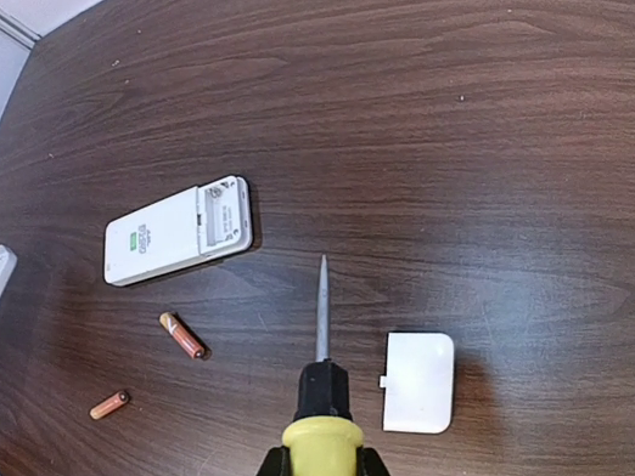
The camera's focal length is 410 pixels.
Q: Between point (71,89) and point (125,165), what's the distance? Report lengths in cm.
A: That's roughly 22.8 centimeters.
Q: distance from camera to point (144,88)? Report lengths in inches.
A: Roughly 15.3 inches from the viewpoint.
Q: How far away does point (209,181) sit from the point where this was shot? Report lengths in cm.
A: 31.1 centimeters.
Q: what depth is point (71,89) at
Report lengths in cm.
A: The depth is 46.7 centimeters.
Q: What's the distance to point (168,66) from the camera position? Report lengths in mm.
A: 383 millimeters or so.
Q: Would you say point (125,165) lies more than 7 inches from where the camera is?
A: Yes.
